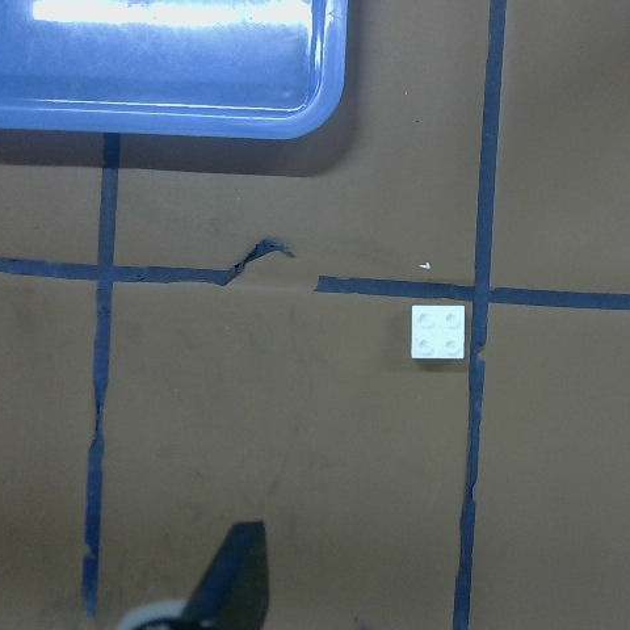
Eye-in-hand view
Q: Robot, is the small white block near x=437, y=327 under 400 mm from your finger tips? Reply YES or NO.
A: YES
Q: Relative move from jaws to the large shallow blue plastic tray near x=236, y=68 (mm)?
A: 118 mm left, 187 mm up and 245 mm forward from the fingertips.
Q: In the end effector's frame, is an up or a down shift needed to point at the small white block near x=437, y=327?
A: For pointing at the small white block near x=437, y=327, the required vertical shift in gripper coordinates is up.
